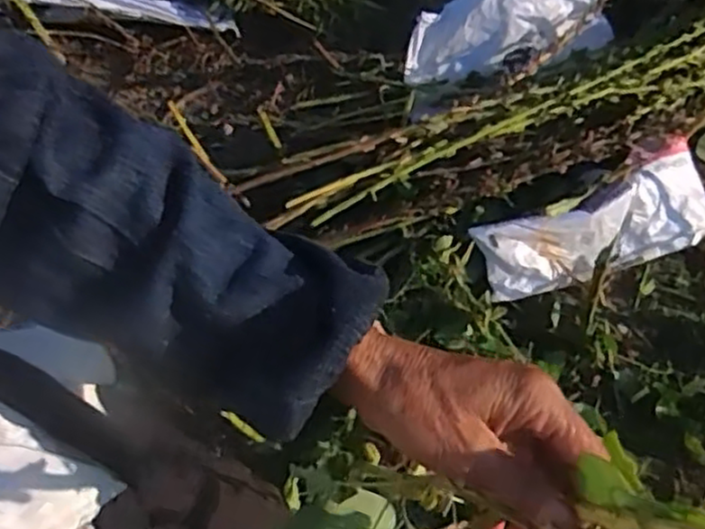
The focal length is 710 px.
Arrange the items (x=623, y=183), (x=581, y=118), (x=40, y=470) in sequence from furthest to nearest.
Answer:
(x=581, y=118) > (x=623, y=183) > (x=40, y=470)

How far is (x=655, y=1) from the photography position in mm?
1576

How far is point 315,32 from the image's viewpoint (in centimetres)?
167.1

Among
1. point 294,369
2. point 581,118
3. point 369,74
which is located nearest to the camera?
point 294,369

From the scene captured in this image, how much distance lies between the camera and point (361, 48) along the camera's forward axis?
5.354ft

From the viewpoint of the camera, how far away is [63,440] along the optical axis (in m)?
0.44

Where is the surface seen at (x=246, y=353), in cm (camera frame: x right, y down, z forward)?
(-4.9, 4.1, 33.2)

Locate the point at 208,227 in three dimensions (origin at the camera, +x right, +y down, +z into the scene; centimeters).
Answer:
(-6.9, -1.8, 34.5)

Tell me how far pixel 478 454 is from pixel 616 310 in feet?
3.42

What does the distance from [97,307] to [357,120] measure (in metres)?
1.25

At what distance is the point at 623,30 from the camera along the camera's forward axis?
1551 millimetres

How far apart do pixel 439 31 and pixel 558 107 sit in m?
0.38

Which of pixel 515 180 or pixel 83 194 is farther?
pixel 515 180

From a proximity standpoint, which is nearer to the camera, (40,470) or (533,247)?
(40,470)

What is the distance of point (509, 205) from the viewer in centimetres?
131.1

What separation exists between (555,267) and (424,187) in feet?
0.94

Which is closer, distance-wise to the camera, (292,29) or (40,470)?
(40,470)

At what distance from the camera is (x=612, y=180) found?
4.205ft

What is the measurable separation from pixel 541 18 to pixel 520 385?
1.39 metres

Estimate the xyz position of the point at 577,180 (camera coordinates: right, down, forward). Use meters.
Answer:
(0.418, -0.156, 1.312)

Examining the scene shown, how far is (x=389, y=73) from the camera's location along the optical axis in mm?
1588

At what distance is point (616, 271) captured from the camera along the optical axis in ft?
4.25

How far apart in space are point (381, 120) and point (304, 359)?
4.121ft
